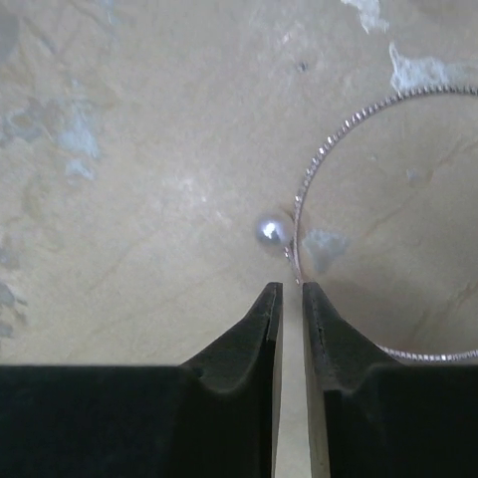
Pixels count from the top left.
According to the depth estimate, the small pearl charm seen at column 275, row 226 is 16.8 cm from the camera.
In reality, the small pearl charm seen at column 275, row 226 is 1.5 cm wide.
